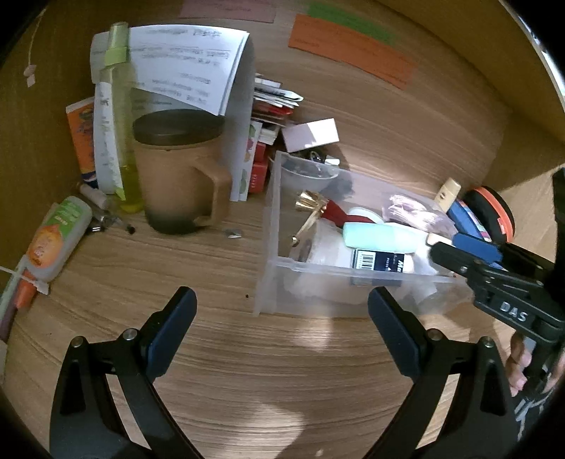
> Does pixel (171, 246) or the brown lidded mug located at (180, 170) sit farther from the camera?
pixel (171, 246)
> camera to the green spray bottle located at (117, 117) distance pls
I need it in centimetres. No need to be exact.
14
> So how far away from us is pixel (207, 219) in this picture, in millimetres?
197
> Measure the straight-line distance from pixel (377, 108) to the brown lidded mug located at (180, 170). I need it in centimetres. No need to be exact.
31
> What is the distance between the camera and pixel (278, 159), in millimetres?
221
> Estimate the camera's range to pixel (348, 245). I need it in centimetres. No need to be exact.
15
